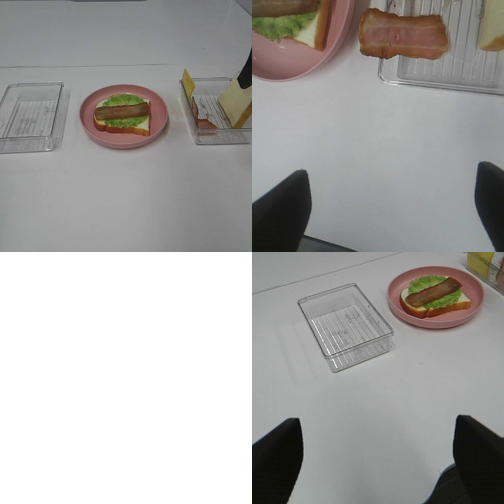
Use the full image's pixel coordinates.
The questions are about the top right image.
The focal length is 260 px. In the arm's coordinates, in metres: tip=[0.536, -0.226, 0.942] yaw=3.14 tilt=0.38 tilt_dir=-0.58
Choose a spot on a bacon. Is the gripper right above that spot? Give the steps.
Bacon: pixel (403, 35)
Going straight down, the gripper lands at: (437, 117)
Error right in the image ≈ -0.036 m
Error up in the image ≈ 0.091 m
Image right, in the arm's axes = (cos(yaw), sin(yaw)) = (cos(3.14), sin(3.14)) = (-1.000, 0.002)
Image up, in the arm's axes = (-sin(yaw), cos(yaw)) = (-0.002, -1.000)
Move = error right · image right + error up · image up = -0.036 · (-1.000, 0.002) + 0.091 · (-0.002, -1.000) = (0.036, -0.091) m
Goal = tip + move = (0.536, -0.226) + (0.036, -0.091) = (0.572, -0.317) m
Length of the move = √(0.036² + (-0.091)²) = 0.098 m
Lined up (within 0.02 m)? 0.098 ≥ 0.02, so no
